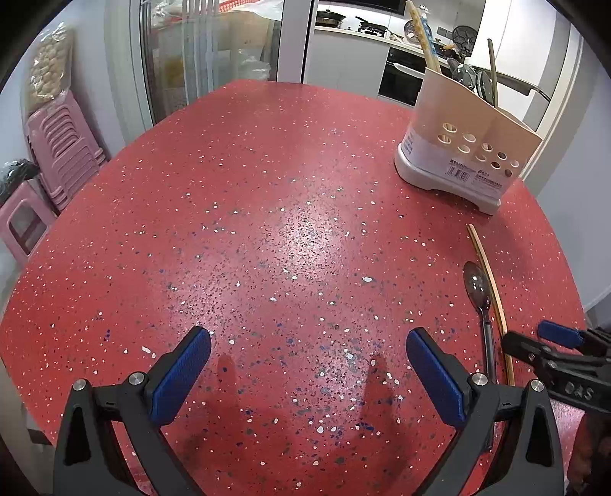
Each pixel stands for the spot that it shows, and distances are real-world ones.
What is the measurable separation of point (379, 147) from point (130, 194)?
224 mm

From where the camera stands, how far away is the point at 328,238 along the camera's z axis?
14.7cm

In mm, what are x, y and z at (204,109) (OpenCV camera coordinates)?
(-136, -198, 240)

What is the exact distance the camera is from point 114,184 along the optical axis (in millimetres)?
141

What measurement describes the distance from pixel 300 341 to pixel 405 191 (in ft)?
0.49

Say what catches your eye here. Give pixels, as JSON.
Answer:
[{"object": "holder", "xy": [465, 152]}, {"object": "kitchen counter", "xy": [356, 34]}]

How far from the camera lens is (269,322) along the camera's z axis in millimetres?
118

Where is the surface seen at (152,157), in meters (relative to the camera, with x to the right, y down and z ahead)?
(-0.141, -0.094, 0.164)

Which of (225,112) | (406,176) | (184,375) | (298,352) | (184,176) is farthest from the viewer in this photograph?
(225,112)

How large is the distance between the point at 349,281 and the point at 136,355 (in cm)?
12.8

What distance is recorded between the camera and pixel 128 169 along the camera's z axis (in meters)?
0.15

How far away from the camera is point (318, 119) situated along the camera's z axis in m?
0.23

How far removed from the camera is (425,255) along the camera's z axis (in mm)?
151

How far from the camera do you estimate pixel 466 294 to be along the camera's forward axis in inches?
5.43

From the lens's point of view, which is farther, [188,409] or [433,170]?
[433,170]

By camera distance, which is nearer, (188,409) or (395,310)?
(188,409)

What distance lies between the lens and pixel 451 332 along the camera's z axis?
0.12 m

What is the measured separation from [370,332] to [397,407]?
0.04 metres
